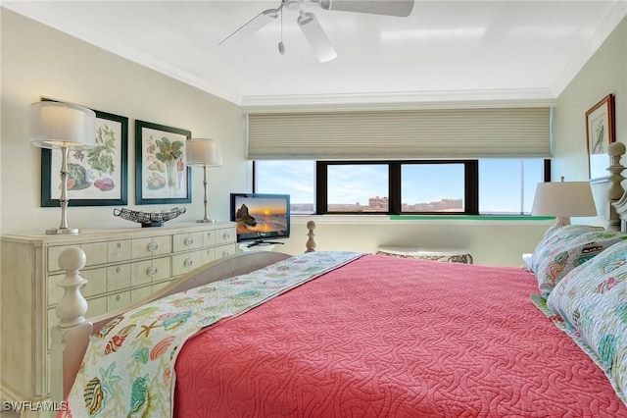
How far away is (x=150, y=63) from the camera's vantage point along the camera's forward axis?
2.91 meters

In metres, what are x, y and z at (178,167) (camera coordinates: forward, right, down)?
(3.25, -1.24, -0.38)

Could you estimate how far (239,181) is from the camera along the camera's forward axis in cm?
407

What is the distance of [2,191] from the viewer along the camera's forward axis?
203cm

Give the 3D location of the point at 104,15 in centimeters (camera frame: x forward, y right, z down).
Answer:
(227, -134, -124)

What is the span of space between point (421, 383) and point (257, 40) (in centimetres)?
254

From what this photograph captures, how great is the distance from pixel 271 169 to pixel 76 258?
10.8 feet

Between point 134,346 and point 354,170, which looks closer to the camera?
point 134,346

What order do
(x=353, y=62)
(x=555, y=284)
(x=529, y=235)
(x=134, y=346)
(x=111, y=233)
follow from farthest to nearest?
(x=529, y=235), (x=353, y=62), (x=111, y=233), (x=555, y=284), (x=134, y=346)

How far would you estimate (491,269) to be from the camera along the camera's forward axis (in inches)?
77.2

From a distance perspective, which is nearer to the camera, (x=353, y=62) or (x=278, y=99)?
(x=353, y=62)

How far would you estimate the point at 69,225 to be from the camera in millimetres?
2379

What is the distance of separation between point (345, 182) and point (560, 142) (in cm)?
220

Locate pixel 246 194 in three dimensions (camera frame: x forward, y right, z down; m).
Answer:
(3.63, -0.69, -0.15)

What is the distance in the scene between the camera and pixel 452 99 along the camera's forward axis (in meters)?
3.75

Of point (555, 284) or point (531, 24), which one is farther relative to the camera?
point (531, 24)

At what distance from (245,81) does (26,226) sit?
2.20 meters

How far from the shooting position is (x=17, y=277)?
74.3 inches

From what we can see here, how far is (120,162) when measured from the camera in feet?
8.90

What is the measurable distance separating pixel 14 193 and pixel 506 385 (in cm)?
259

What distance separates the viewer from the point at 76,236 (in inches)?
77.2

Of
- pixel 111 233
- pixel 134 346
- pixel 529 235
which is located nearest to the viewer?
pixel 134 346

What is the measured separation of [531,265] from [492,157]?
2.24m
